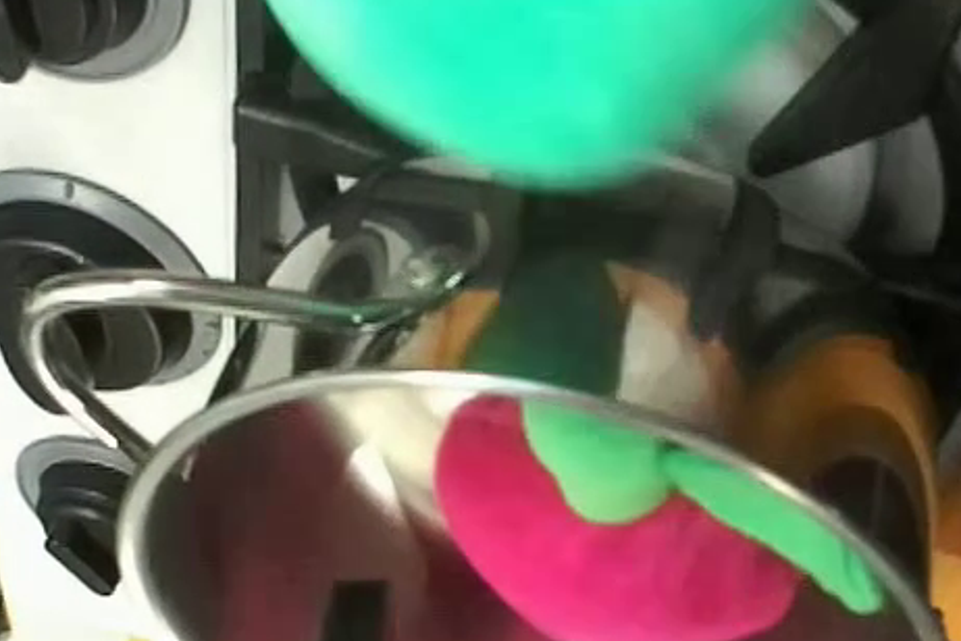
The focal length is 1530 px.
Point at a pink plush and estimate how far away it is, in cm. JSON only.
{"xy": [639, 590], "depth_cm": 26.8}
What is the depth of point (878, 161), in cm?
24.3
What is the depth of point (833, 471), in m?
0.223
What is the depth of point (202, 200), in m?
0.293
